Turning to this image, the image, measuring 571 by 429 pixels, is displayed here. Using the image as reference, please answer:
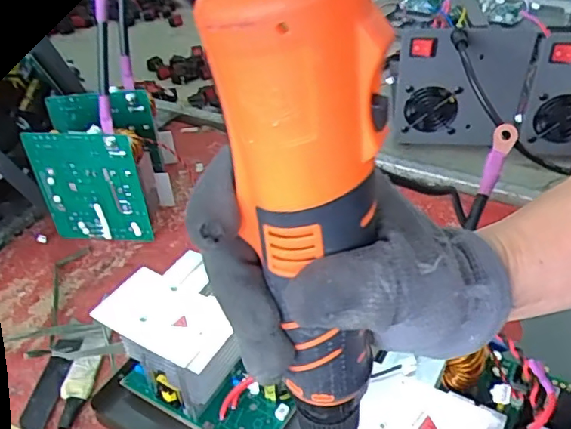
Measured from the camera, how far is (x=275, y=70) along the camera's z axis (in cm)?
13.3

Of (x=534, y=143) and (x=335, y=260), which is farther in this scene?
(x=534, y=143)

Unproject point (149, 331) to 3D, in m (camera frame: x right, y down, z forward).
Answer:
(-0.087, 0.075, 0.354)

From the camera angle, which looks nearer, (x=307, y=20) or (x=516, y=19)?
(x=307, y=20)

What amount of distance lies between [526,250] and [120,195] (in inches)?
19.57

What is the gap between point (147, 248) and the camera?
2.194 feet

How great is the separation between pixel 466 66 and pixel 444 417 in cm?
48.8

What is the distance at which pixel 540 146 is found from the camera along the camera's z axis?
727 mm

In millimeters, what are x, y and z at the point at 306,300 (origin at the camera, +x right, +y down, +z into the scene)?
(6, 26, 164)

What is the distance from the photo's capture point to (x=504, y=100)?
0.71 meters

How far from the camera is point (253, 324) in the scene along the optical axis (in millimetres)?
197

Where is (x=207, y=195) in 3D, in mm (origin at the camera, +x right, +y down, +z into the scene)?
(-26, -6, 186)

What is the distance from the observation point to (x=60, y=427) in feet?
1.57

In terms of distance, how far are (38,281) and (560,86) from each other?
662mm

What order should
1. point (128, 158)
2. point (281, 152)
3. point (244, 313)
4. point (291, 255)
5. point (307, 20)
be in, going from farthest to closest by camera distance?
point (128, 158), point (244, 313), point (291, 255), point (281, 152), point (307, 20)

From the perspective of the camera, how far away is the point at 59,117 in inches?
27.01

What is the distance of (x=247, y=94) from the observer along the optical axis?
142mm

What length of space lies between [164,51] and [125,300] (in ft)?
3.30

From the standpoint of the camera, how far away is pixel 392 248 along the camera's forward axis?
17.3cm

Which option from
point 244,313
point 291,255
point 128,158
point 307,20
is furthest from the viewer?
point 128,158

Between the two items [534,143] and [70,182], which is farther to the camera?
[534,143]

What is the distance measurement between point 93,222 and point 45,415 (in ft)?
0.80

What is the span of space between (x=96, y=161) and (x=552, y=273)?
497 mm
